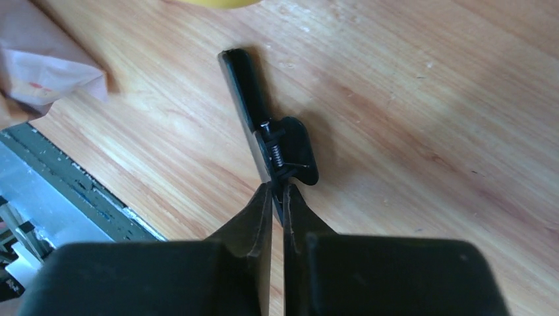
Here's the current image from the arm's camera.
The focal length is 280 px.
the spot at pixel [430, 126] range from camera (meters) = 0.107
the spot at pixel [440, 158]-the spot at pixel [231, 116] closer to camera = spot at pixel [440, 158]
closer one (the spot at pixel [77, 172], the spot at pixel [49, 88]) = spot at pixel [49, 88]
